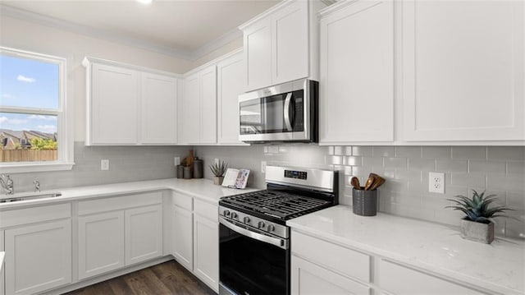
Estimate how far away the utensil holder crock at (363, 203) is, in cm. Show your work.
Opposite edges: (363, 187), (363, 216)
Physical size ≈ 19.1 cm
Size in the image = 216 - 187 = 29 px
Focal length ≈ 260 px
Distance = focal length · physical size / size in the image = 260 · 19.1 / 29 = 171.2 cm
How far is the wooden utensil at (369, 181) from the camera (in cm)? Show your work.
Opposite edges: (373, 173), (366, 190)
Physical size ≈ 12.7 cm
Size in the image = √((373 - 366)² + (190 - 173)²) = 18 px
Distance = focal length · physical size / size in the image = 260 · 12.7 / 18 = 183.4 cm
